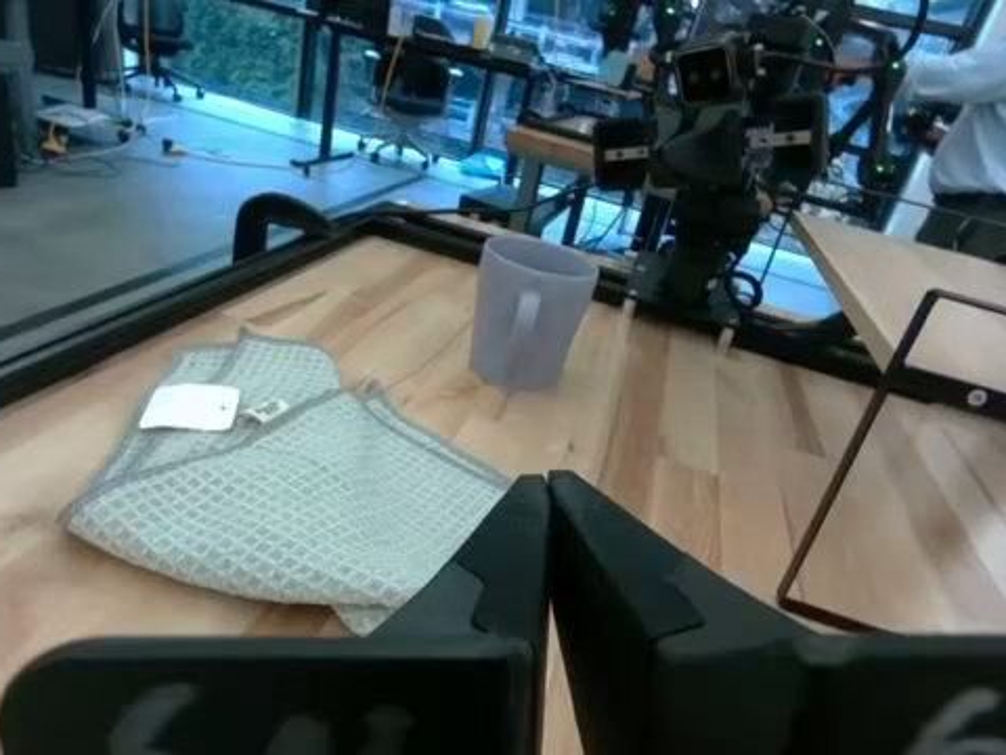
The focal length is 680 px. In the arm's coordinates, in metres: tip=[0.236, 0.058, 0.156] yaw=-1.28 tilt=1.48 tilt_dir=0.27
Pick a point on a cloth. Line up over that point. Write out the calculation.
Cloth: at (317, 506)
Going straight down, the gripper lands: below the image
Gap right in the image ~ -0.058 m
Gap up in the image ~ 0.173 m
Image right, in the arm's axes = (cos(yaw), sin(yaw)) = (cos(-1.28), sin(-1.28)) = (0.287, -0.958)
Image up, in the arm's axes = (-sin(yaw), cos(yaw)) = (0.958, 0.287)
Move = gap right * image right + gap up * image up = -0.058 * (0.287, -0.958) + 0.173 * (0.958, 0.287) = (0.149, 0.105) m
Goal = tip + move = (0.236, 0.058) + (0.149, 0.105) = (0.385, 0.163) m
Distance to move = sqrt(0.149**2 + 0.105**2) = 0.182 m
Lined up to begin with (within 0.02 m)? 0.182 >= 0.02, so no
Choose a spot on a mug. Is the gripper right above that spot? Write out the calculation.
Mug: at (537, 275)
Going straight down, the gripper lands: below the image
Gap right in the image ~ 0.042 m
Gap up in the image ~ 0.367 m
Image right, in the arm's axes = (cos(yaw), sin(yaw)) = (cos(-1.28), sin(-1.28)) = (0.287, -0.958)
Image up, in the arm's axes = (-sin(yaw), cos(yaw)) = (0.958, 0.287)
Move = gap right * image right + gap up * image up = 0.042 * (0.287, -0.958) + 0.367 * (0.958, 0.287) = (0.364, 0.065) m
Goal = tip + move = (0.236, 0.058) + (0.364, 0.065) = (0.600, 0.123) m
Distance to move = sqrt(0.364**2 + 0.065**2) = 0.370 m
Lined up (within 0.02 m)? 0.370 >= 0.02, so no
